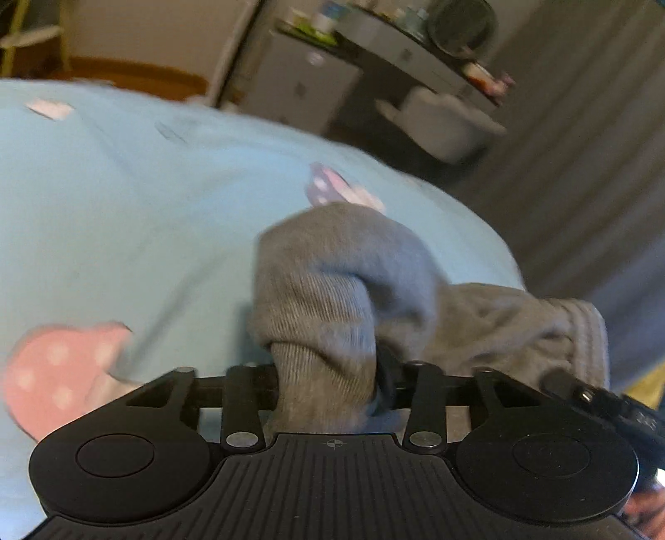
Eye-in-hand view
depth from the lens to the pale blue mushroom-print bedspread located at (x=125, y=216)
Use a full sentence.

Looking through the camera, the pale blue mushroom-print bedspread located at (x=125, y=216) is about 23cm away.

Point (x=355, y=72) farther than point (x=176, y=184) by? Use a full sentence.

With point (x=176, y=184) set to zero depth, point (x=355, y=72) sits at 87cm.

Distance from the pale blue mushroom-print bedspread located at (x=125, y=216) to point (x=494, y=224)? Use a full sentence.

Measured in 3D, the distance from point (x=494, y=224) to the pale blue mushroom-print bedspread located at (x=125, y=216) is 149cm.

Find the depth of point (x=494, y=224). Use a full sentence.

The photo places point (x=494, y=224) at a depth of 134cm.

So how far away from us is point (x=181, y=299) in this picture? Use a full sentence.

The estimated depth of point (x=181, y=299) from the camera is 22cm.

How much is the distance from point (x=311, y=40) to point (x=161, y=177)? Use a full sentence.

The real-world distance between point (x=311, y=40) and point (x=161, y=177) is approximately 119cm.

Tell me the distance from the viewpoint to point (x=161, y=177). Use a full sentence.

The z-distance from the camera to point (x=161, y=177) is 27cm.

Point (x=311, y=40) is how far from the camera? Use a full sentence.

Point (x=311, y=40) lies at roughly 105cm from the camera.

